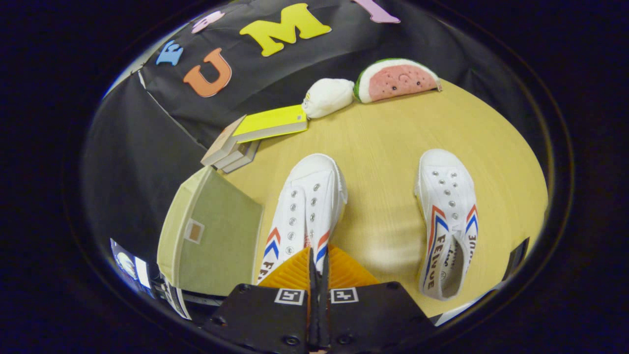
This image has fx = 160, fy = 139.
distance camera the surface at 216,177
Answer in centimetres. Depth: 26.0 cm.
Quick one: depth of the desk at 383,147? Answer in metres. Looks like 0.316 m.
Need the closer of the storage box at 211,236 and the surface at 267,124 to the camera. The storage box at 211,236 is closest.
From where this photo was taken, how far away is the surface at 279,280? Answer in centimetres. Approximately 8.3 cm.
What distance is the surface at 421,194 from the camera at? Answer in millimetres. 193 mm.
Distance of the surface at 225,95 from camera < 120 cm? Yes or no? Yes.
